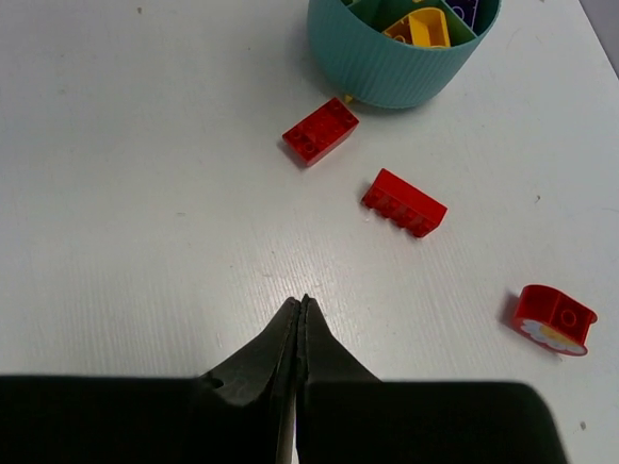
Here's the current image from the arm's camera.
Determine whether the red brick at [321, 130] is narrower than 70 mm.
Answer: Yes
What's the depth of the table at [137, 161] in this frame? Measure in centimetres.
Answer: 33.4 cm
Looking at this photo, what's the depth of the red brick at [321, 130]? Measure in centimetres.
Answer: 35.3 cm
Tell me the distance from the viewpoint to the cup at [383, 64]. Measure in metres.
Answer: 0.318 m
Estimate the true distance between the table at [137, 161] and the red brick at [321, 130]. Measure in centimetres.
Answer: 15.2 cm
